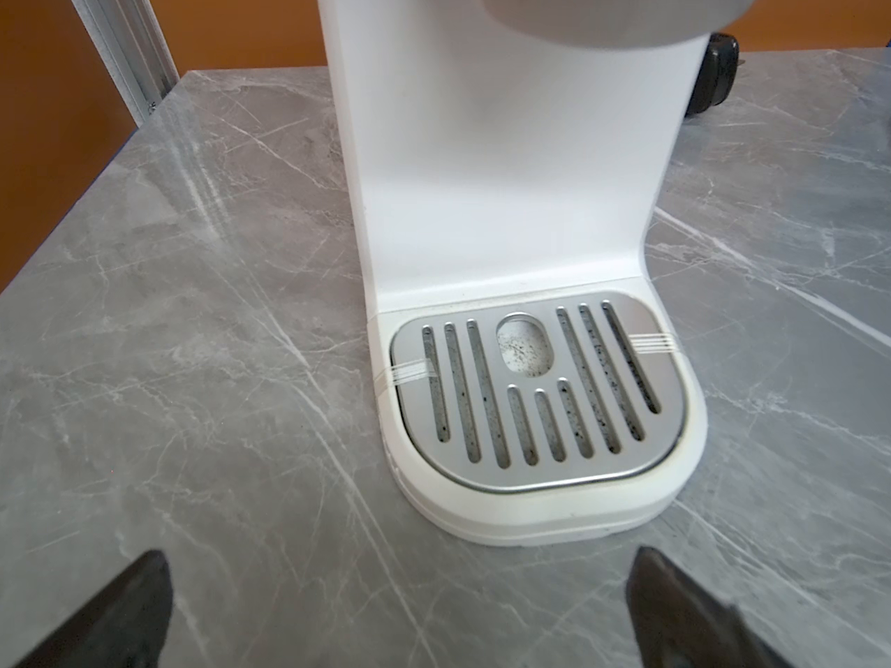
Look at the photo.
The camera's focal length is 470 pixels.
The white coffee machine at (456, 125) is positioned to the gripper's right.
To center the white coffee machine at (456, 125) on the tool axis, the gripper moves 0.7 inches to the right and 2.7 inches up.
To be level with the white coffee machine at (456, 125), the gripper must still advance 3.6 inches.
